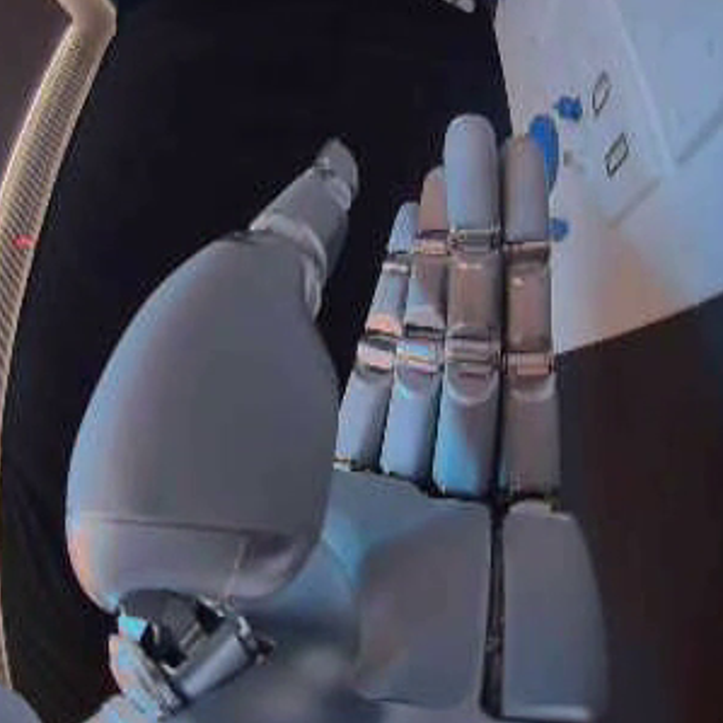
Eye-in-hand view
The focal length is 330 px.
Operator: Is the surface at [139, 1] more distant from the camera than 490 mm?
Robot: yes
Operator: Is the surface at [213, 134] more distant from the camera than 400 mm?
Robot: yes
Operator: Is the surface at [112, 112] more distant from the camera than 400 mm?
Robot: yes
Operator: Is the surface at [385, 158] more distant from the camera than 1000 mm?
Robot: no
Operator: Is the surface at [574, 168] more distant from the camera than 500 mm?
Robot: no
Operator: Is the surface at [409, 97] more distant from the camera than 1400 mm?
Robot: no
